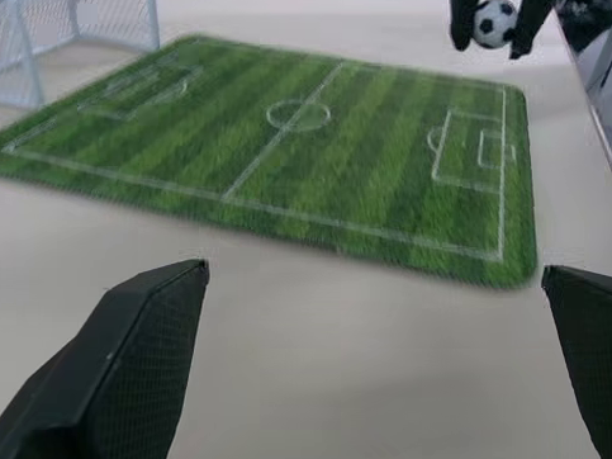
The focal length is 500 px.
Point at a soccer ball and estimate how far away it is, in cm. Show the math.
Location: (497, 15)
Opposite edges: (476, 22), (515, 25)
Apparent size = sqrt((515 - 476)**2 + (25 - 22)**2) = 39 px
True size ~ 1.8 cm
Depth = focal length * true size / apparent size = 500 * 1.8 / 39 = 23.1 cm
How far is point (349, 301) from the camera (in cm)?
15.9
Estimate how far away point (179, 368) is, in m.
0.085
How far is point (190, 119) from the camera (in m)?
0.252
